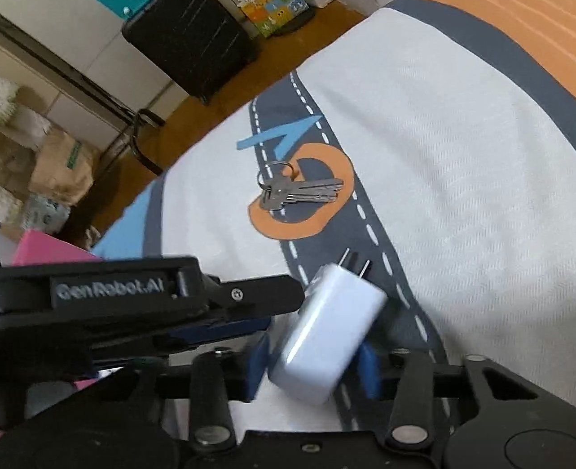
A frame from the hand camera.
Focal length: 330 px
Input: Q: distance between the black ribbed hard-shell suitcase seen at (189, 36) and the charger seen at (327, 333)?
A) 246 cm B) 442 cm C) 793 cm D) 137 cm
Output: D
Input: From the camera, how far is the black ribbed hard-shell suitcase seen at (189, 36)?
A) 229 cm B) 113 cm
Output: B
Input: I'd like the distance from the camera to the spot at (494, 140).
A) 30 cm B) 16 cm C) 8 cm D) 56 cm
Output: B
